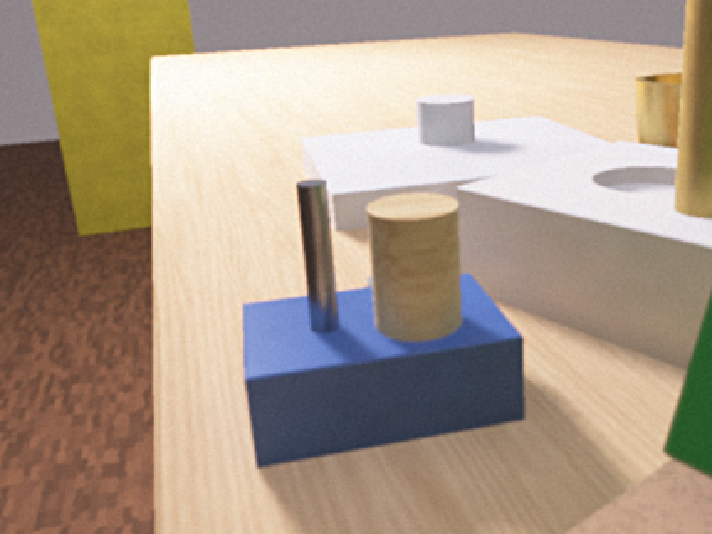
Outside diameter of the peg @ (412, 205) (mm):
22 millimeters
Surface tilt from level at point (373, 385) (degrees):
90 degrees
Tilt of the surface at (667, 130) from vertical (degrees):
6 degrees
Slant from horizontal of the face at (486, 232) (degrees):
90 degrees
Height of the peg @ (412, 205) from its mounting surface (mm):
31 millimeters
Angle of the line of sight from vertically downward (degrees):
69 degrees
